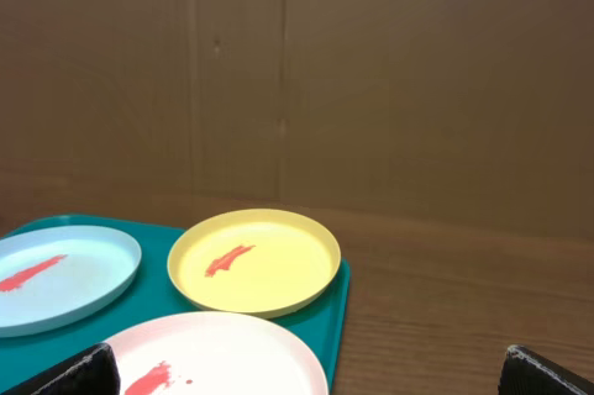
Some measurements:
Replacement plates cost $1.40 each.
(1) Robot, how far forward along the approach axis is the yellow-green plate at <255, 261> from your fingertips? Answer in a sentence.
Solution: Projected onto the approach axis, the distance from the fingertips to the yellow-green plate at <255, 261> comes to 32.3 cm.
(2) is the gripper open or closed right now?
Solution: Open
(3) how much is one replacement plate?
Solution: $1.40
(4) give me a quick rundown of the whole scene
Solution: Three plates, one light blue, one yellow and one pale pink, sit on a teal tray, each with a red smear on it. The tray is on a brown wood-grain surface with a plain brown panel behind it. Two dark gripper fingers show at the bottom left and right edges.
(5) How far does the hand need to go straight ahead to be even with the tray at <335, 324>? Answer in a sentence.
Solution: The axial distance from the jaws to the tray at <335, 324> is 22.9 cm.
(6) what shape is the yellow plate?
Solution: Round
